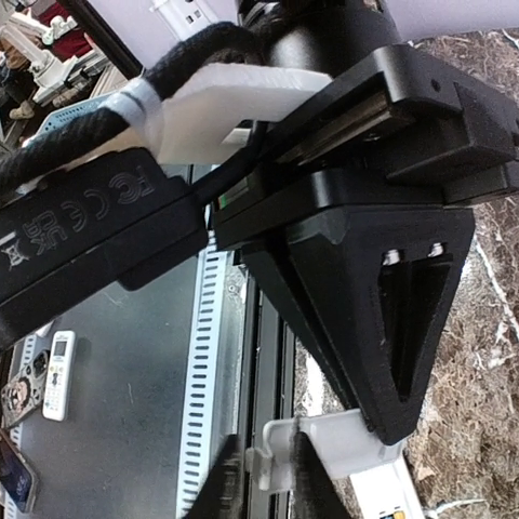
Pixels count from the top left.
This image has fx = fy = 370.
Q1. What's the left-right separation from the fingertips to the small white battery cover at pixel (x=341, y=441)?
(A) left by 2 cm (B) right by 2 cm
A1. B

